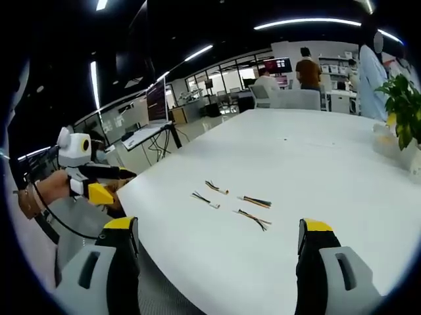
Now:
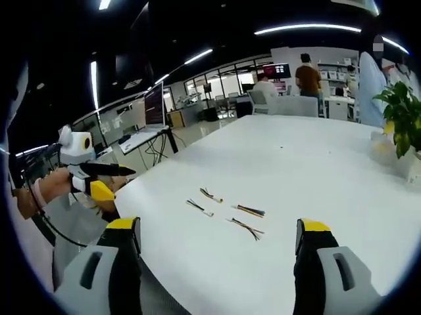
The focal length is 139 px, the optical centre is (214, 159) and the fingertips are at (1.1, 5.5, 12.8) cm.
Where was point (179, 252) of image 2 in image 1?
[185, 246]
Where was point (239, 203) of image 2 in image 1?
[245, 194]
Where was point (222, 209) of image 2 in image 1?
[228, 201]
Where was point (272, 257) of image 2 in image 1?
[279, 248]
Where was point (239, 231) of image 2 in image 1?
[246, 223]
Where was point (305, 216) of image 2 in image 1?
[308, 213]
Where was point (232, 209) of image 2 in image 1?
[238, 200]
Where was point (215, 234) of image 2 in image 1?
[221, 226]
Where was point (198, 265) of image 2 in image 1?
[204, 258]
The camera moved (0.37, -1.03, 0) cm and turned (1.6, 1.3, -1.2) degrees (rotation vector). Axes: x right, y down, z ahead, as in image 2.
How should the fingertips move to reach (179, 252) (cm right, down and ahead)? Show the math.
In image 1: (185, 246)
Lens distortion: too large to triangulate
Estimated depth ≈ 23.2 cm
Right of the camera ≈ -7.2 cm
Down from the camera ≈ 19.2 cm
From the fingertips = (right, down, depth) - fingertips = (-7.2, 19.2, 23.2) - (1.1, 5.5, 12.8) = (-8.3, 13.7, 10.4) cm
If I closed now, would that point be between the fingertips? no
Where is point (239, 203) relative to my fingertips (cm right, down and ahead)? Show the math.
In image 1: (245, 194)
Lens distortion: small
With the camera's turn undone = (245, 194) rotated by (-1.6, -1.3, 1.2) degrees = (241, 199)
Shift in y = 199 - 203 = -4 px, too small to triangulate
Estimated depth ≈ 32.8 cm
Right of the camera ≈ 6.0 cm
Down from the camera ≈ 10.7 cm
From the fingertips = (right, down, depth) - fingertips = (6.0, 10.7, 32.8) - (1.1, 5.5, 12.8) = (4.9, 5.2, 20.0) cm
If I closed now, would that point be between the fingertips? no
